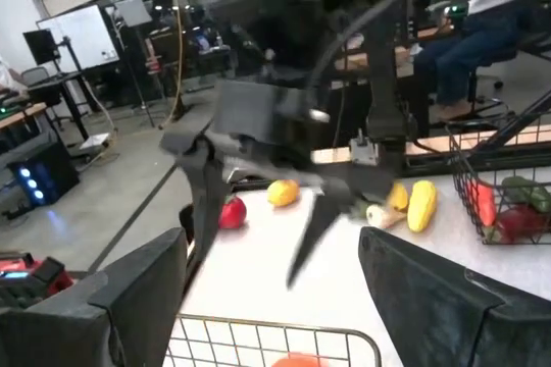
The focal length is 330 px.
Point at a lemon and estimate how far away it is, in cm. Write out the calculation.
Pixel: (283, 189)
Opposite edges: (267, 193), (298, 193)
Apparent size = 298 - 267 = 31 px
Actual size: about 6.5 cm
Depth = focal length * actual size / apparent size = 330 * 6.5 / 31 = 69.2 cm
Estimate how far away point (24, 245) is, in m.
2.61
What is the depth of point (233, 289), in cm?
54.1
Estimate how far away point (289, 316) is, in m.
0.47
